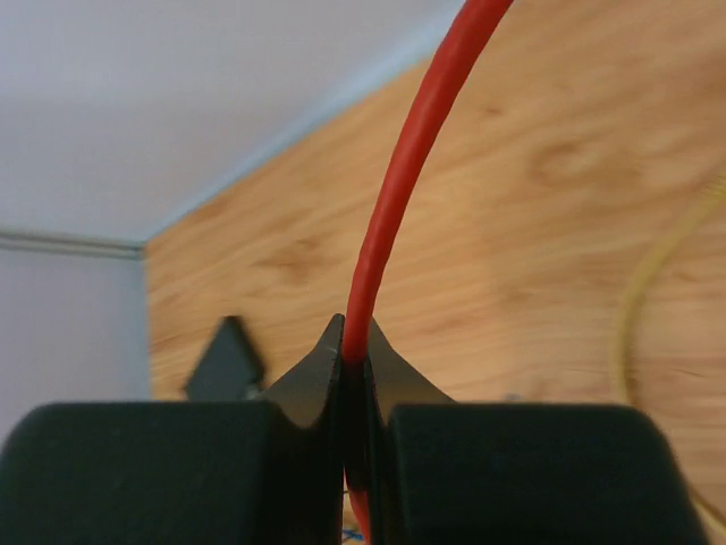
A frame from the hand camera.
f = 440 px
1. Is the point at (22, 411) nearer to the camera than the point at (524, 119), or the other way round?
The point at (524, 119)
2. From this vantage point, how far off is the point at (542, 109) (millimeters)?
353 mm
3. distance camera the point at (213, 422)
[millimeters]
33 mm
